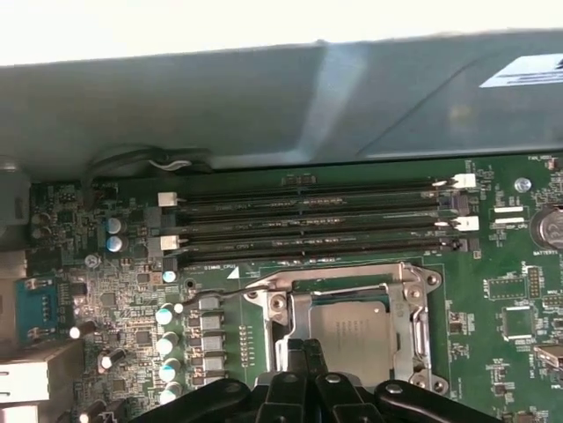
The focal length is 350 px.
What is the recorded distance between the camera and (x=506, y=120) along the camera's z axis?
120 mm

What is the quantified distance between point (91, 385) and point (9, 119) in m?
0.144

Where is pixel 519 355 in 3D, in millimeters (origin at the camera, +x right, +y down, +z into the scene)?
(126, 74, 183)

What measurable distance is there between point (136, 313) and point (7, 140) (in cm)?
10.2

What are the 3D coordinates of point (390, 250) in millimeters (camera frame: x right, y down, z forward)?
(56, 18, 180)

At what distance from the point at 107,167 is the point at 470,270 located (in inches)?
7.13

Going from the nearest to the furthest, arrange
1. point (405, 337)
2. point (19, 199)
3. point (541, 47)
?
point (541, 47)
point (19, 199)
point (405, 337)

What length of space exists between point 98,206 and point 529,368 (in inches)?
9.55

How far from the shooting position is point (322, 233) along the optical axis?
180 millimetres

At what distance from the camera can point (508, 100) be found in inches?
3.79

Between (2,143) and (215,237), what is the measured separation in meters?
0.094

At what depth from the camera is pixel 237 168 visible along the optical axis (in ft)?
0.607

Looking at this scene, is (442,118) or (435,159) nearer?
(442,118)

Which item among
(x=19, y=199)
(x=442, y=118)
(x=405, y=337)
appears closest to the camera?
(x=442, y=118)

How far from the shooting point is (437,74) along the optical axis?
0.250 feet

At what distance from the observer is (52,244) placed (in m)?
0.178

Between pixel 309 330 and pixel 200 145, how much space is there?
4.03 inches

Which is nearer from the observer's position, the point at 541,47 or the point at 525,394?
the point at 541,47

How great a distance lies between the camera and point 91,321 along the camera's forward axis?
179 millimetres

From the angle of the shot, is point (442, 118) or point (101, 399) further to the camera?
point (101, 399)

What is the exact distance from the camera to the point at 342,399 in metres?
0.097

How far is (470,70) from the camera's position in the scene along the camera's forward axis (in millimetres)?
74

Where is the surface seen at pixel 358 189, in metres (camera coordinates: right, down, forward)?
(0.040, -0.014, 0.181)
